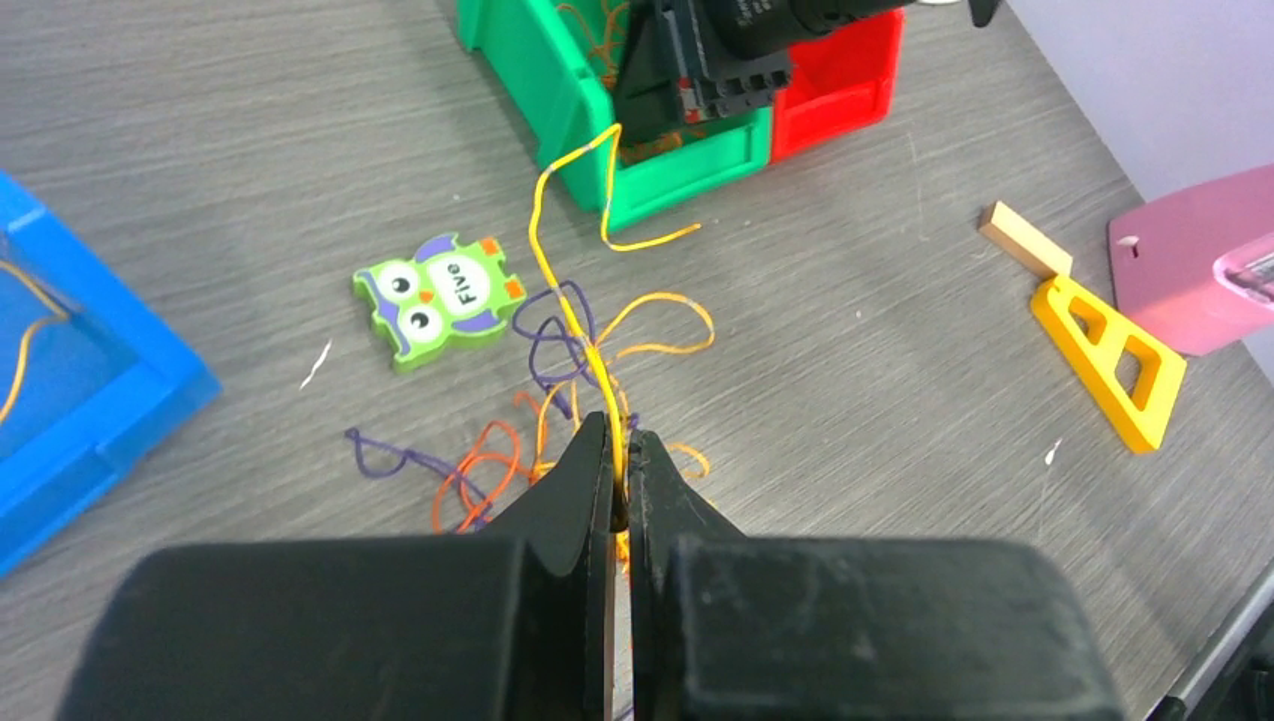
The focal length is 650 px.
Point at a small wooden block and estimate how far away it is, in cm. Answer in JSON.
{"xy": [1001, 226], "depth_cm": 47.1}
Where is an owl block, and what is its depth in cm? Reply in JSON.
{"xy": [443, 296], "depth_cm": 30.0}
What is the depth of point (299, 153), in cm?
31.8
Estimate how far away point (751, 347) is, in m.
0.37
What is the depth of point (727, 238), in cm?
39.5
